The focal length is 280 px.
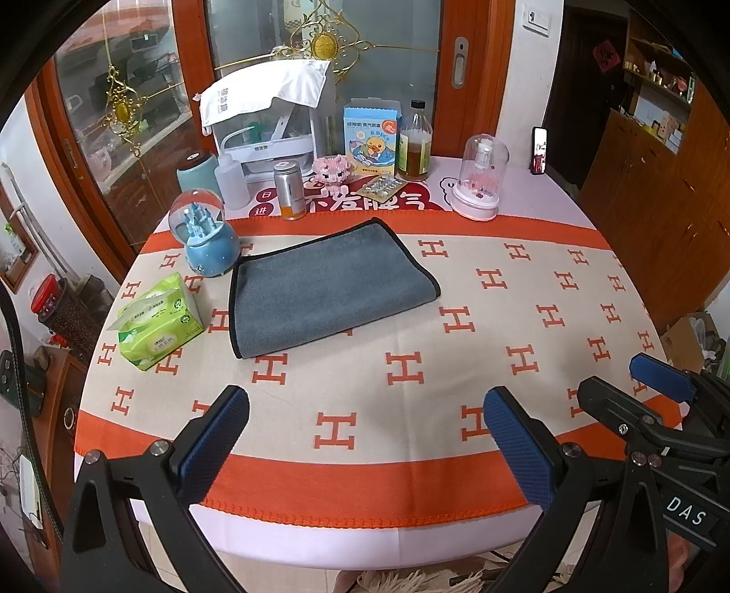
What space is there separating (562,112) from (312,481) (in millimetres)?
3564

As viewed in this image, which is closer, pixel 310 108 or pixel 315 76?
pixel 315 76

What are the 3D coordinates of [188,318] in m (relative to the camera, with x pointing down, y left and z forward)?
(0.014, 0.246, 0.341)

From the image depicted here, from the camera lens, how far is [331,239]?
47.6 centimetres

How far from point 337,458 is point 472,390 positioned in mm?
186

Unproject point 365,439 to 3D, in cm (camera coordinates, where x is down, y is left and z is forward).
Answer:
(15.0, -0.3, 29.8)

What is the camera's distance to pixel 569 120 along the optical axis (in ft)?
5.990

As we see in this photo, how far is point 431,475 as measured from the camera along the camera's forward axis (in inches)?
10.66

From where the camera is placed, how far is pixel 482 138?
1.391 feet

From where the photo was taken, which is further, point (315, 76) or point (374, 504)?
point (315, 76)

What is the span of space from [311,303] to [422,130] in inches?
17.85

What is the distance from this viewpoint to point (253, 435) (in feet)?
0.975

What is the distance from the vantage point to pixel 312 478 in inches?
10.63

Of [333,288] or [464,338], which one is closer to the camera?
[464,338]

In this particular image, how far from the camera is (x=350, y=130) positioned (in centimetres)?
55.1

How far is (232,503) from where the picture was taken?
24.4 cm

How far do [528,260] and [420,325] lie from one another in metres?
0.274

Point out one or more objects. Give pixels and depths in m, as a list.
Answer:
- snow globe (205, 242): 0.396 m
- tablecloth (456, 365): 0.351 m
- grey towel (326, 290): 0.410 m
